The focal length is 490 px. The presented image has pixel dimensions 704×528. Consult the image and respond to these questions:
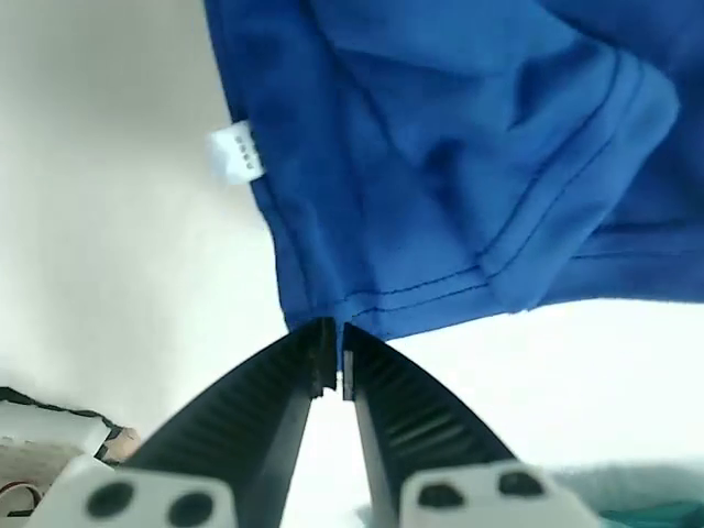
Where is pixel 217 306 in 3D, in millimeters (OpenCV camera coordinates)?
(-57, 16, 193)

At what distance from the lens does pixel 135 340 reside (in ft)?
0.68

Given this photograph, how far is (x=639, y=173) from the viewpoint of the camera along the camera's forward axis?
15.2 cm

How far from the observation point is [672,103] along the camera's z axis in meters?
0.14

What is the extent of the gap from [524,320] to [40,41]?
0.600 feet

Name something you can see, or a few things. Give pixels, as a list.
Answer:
- white tag [237,153]

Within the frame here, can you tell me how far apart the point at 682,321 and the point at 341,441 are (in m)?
0.14

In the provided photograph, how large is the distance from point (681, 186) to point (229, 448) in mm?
148

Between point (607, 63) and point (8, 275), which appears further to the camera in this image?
point (8, 275)

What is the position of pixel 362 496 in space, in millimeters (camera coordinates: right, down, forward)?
(0, 113, 241)

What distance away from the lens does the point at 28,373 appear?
0.22 meters

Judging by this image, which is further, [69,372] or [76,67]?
[69,372]

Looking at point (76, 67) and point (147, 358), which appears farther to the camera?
point (147, 358)

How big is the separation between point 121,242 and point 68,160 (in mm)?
33

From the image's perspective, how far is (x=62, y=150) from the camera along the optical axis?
16.7 centimetres

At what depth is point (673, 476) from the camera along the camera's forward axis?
8.43 inches

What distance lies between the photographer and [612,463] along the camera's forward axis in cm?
21.4

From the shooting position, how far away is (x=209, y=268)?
0.606ft
